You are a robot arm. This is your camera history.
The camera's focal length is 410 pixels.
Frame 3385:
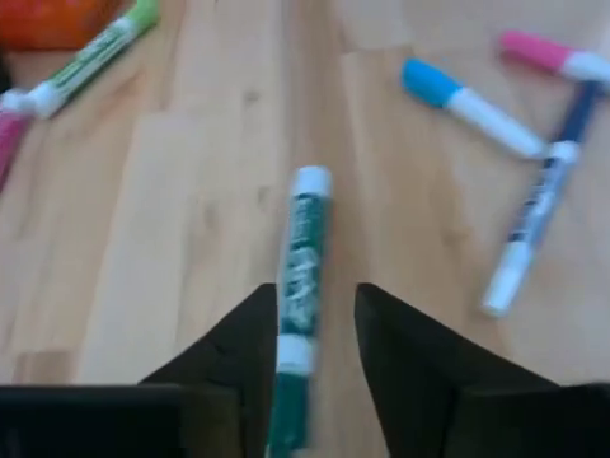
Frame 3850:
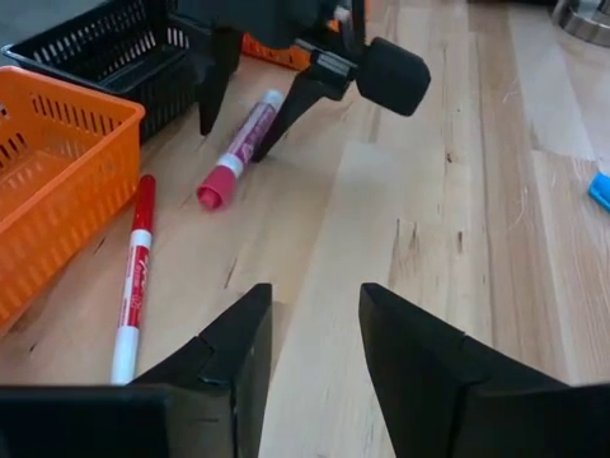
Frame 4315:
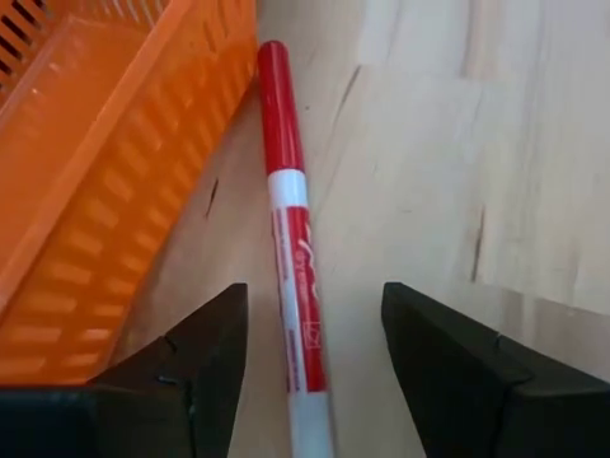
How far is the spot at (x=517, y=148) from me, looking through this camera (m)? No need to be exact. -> 0.11
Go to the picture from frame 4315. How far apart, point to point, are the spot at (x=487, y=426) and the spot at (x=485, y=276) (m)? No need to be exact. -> 0.04
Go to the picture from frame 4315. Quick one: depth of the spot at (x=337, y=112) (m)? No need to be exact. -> 0.12
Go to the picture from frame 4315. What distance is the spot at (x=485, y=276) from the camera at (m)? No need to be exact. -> 0.10
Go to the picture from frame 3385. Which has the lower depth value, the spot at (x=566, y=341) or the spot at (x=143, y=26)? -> spot at (x=566, y=341)
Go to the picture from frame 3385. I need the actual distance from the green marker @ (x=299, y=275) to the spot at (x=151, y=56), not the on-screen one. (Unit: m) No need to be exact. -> 0.22
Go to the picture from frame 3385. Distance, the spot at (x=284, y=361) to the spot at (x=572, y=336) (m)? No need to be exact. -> 0.11
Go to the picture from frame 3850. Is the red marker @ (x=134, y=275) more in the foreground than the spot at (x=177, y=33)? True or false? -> true
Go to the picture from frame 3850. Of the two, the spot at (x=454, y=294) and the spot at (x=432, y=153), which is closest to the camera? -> spot at (x=454, y=294)
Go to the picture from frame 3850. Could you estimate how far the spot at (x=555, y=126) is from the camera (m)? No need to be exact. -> 0.33
